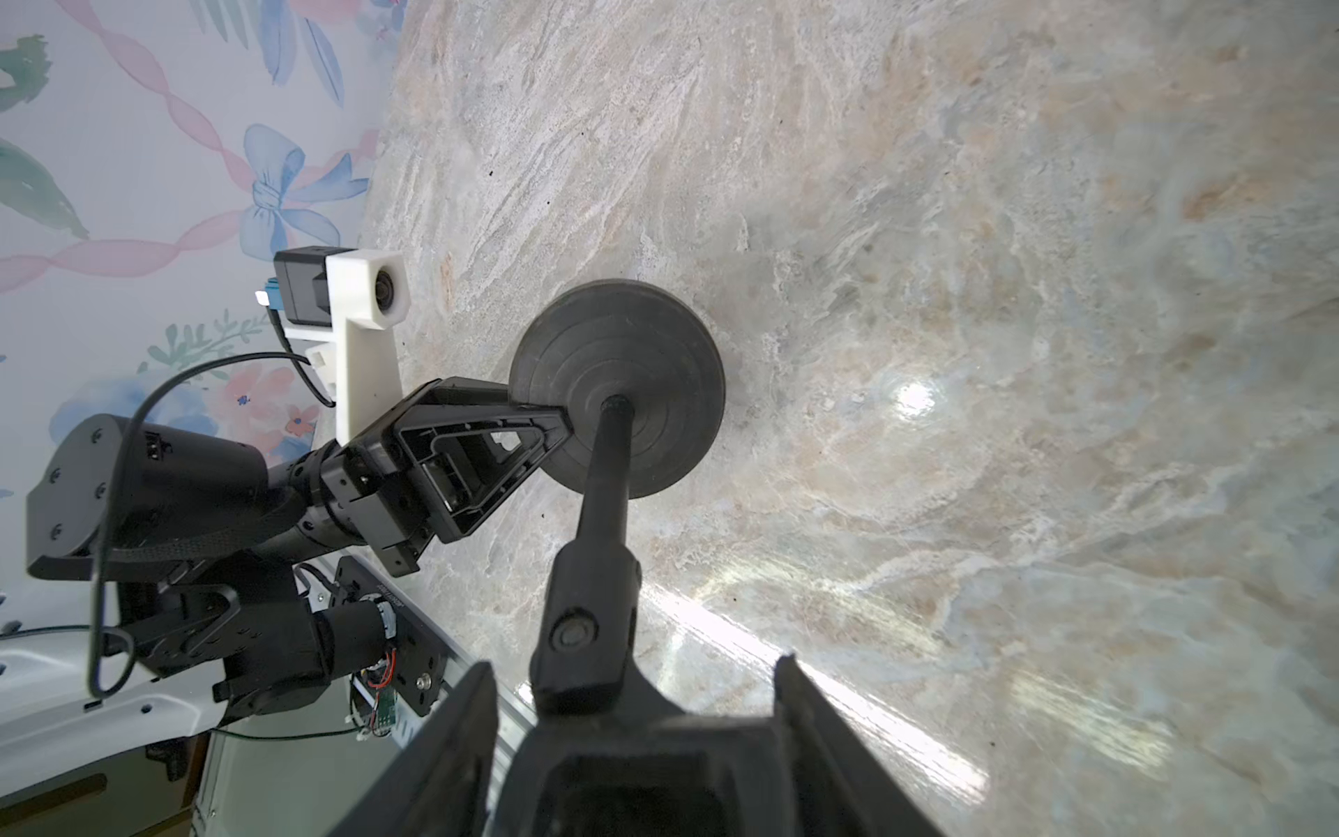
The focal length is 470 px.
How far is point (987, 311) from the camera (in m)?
0.253
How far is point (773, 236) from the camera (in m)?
0.316
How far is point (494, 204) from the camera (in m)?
0.461
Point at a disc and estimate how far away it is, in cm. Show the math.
Pixel: (616, 338)
Edges: (576, 288), (664, 487)
Apparent size = √((664 - 576)² + (487 - 288)²) = 218 px
Real size ≈ 10.7 cm
Distance = focal length × real size / apparent size = 470 × 10.7 / 218 = 23.1 cm
